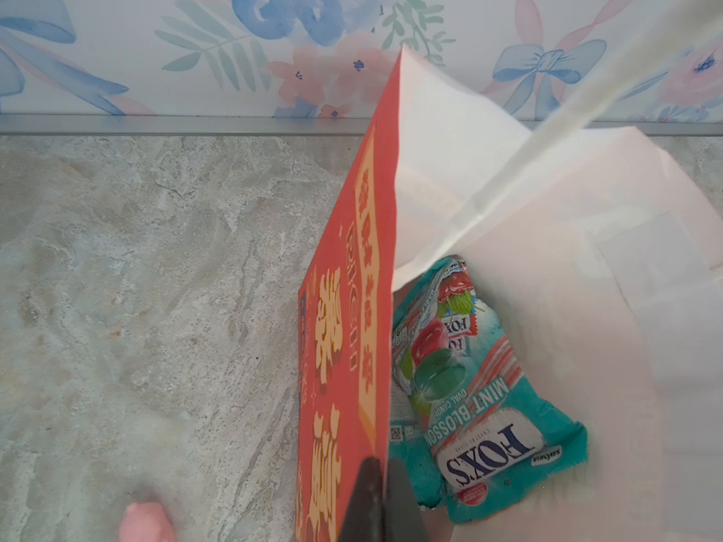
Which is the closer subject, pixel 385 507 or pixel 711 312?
pixel 385 507

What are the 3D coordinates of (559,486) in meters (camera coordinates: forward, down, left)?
(0.213, 0.120, -0.119)

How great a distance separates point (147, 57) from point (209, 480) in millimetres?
370

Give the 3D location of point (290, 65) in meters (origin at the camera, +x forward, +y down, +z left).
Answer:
(0.400, -0.207, 0.075)

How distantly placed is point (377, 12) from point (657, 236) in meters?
0.32

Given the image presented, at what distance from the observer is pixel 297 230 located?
1.299 ft

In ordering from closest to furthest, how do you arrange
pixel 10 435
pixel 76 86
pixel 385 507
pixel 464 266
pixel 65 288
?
pixel 385 507 → pixel 464 266 → pixel 10 435 → pixel 65 288 → pixel 76 86

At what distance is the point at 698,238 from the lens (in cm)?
16.6

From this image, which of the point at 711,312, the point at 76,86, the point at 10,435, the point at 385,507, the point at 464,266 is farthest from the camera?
the point at 76,86

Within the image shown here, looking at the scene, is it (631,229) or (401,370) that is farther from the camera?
(401,370)

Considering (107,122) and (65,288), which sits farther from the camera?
(107,122)

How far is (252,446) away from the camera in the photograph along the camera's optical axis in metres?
0.32

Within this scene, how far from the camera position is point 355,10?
35.5 cm

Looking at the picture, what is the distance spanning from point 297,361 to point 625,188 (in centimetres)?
28.6

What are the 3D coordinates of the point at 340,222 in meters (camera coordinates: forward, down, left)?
(0.153, -0.018, 0.008)

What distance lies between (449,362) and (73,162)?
15.86 inches

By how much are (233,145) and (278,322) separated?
0.643 feet

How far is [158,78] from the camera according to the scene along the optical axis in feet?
1.30

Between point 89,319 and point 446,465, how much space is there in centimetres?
31.9

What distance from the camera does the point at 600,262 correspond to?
196mm

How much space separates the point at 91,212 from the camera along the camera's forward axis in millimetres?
372

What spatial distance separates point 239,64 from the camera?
1.283 ft

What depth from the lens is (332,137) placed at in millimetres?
444
